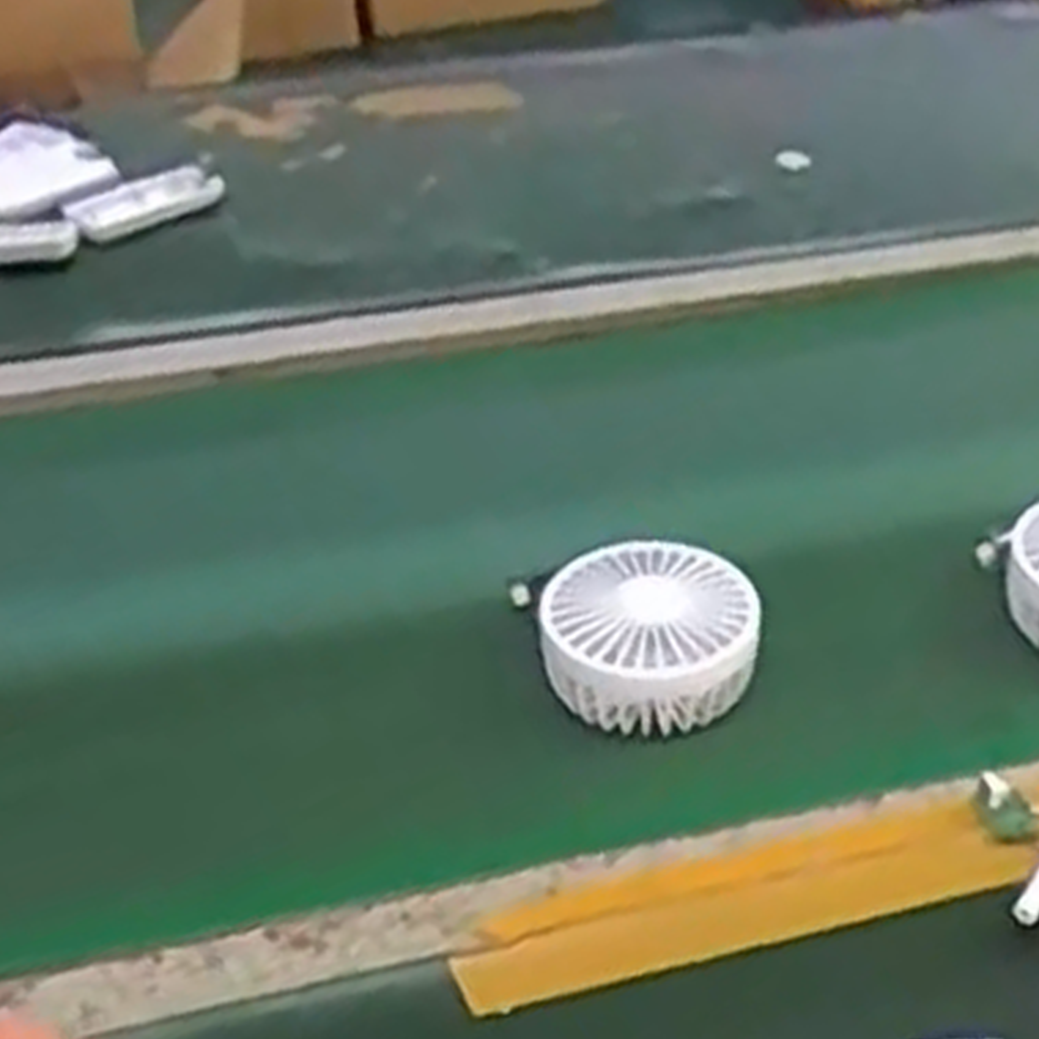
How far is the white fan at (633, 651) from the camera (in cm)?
73.0
